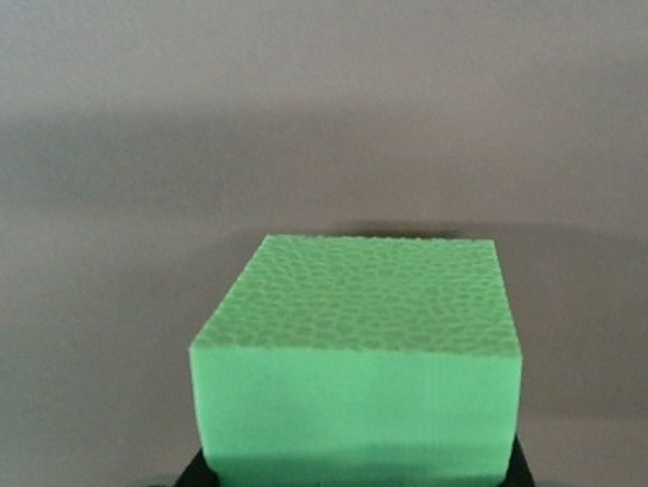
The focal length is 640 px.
Along the camera's viewing axis, the point at column 528, row 127 is 176 mm out.
The camera is separated from the green block @ column 353, row 383 by 117 mm.
The camera is separated from the point at column 617, row 121 by 171 mm.
The distance from the camera to the point at column 302, row 278 is 145 mm.
By my estimate, the point at column 393, row 235 is 194 mm from the camera.
The depth of the point at column 393, row 174 is 187 mm.
Measured from the camera, the point at column 343, row 198 is 192 mm away.
